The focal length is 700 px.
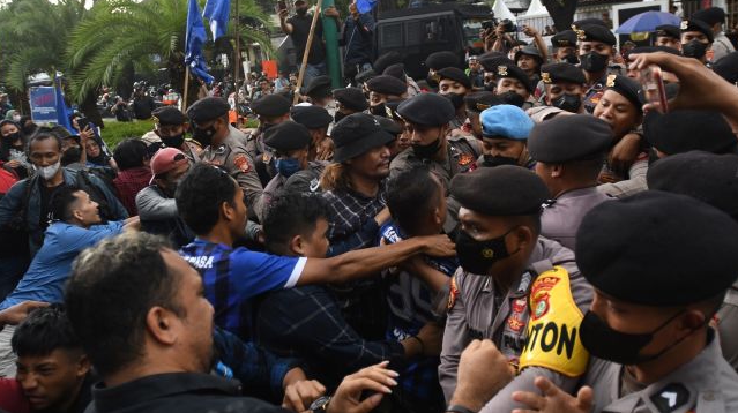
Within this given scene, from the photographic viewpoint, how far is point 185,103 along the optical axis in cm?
917

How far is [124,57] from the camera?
16.1 metres

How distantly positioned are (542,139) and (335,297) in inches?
48.3

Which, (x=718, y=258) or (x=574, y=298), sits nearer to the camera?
(x=718, y=258)

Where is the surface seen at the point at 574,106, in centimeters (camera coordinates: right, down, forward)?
(163, -79, 556)

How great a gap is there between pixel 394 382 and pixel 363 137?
1960mm

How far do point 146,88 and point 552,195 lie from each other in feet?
111

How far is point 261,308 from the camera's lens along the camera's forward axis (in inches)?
122

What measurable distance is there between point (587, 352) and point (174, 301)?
119 centimetres

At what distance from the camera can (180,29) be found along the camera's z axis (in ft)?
49.8

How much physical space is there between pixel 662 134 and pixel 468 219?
1065mm

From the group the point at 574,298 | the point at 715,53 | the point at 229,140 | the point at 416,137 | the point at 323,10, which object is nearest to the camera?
the point at 574,298

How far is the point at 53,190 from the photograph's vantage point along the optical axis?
5351mm

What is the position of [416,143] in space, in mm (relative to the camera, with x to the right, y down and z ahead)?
(308, -410, 4581)

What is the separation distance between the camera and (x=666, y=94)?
236 cm

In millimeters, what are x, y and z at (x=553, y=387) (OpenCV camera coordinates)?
(465, 455, 1771)

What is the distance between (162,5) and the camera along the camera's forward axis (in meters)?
15.6

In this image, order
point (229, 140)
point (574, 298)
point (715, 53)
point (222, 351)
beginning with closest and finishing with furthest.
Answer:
point (574, 298) < point (222, 351) < point (229, 140) < point (715, 53)

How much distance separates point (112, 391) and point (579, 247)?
1.25 metres

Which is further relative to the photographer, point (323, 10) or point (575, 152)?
point (323, 10)

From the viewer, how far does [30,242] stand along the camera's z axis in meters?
5.36

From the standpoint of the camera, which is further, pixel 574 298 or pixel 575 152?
pixel 575 152

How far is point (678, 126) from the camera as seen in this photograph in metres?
3.01
